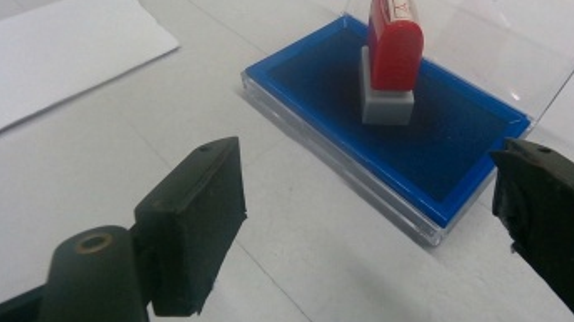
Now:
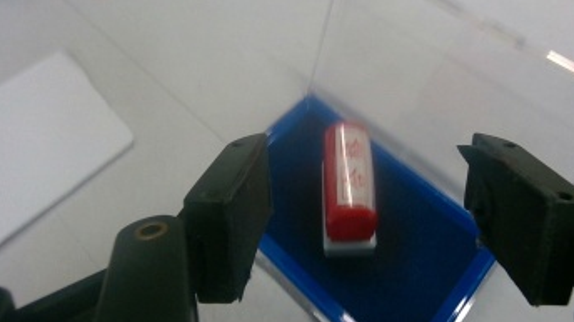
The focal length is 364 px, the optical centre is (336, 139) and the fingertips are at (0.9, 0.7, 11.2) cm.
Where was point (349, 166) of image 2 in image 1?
[398, 2]
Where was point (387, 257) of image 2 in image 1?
[423, 127]
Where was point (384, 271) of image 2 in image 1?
[420, 137]
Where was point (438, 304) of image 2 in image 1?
[470, 164]
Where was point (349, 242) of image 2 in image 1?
[390, 94]
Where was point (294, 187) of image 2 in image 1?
[332, 79]
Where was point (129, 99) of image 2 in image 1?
[176, 19]
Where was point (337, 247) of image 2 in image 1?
[379, 100]
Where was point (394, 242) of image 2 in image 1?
[428, 115]
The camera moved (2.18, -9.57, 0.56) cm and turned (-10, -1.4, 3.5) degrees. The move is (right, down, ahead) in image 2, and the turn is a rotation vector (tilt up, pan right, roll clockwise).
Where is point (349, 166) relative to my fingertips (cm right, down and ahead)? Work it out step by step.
Match in image 1: (398, 2)
Lens distortion: small
Corrected for the turn = (398, 2) rotated by (10, 1.4, -3.5) degrees = (402, -82)
Shift in y = -82 - 166 = -248 px
Pixels from centre = -82 - 139 = -221 px
Depth = (focal length × move down - pixels from centre × move ahead) / shift = (364 × (-9.57) - (-221) × 0.56) / (-248) = (-3483.48 - (-123.76)) / (-248) = -3359.72 / (-248) = 13.5 cm
Right of the camera = (x - centre x) × depth / focal length = (349 - 336) × 13.5 / 364 = 0.5 cm
Down from the camera = (y - centre y) × depth / focal length = (166 - 139) × 13.5 / 364 = 1.0 cm
Offset = (right, down, depth) - fingertips = (0.5, 1.0, 13.5) - (0.9, 0.7, 11.2) = (-0.4, 0.3, 2.3) cm
Would closing now pinch that exact spot? no
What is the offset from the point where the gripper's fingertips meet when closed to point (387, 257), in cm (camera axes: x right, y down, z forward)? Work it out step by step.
Match in image 1: (423, 127)
Lens distortion: small
Corrected for the turn = (423, 127) rotated by (10, 1.4, -3.5) degrees = (432, 56)
Shift in y = 56 - 257 = -201 px
Pixels from centre = 56 - 139 = -83 px
Depth = (focal length × move down - pixels from centre × move ahead) / shift = (364 × (-9.57) - (-83) × 0.56) / (-201) = (-3483.48 - (-46.48)) / (-201) = -3437 / (-201) = 17.1 cm
Right of the camera = (x - centre x) × depth / focal length = (387 - 336) × 17.1 / 364 = 2.4 cm
Down from the camera = (y - centre y) × depth / focal length = (257 - 139) × 17.1 / 364 = 5.5 cm
Offset = (right, down, depth) - fingertips = (2.4, 5.5, 17.1) - (0.9, 0.7, 11.2) = (1.5, 4.8, 5.9) cm
Would closing now pinch that exact spot? no
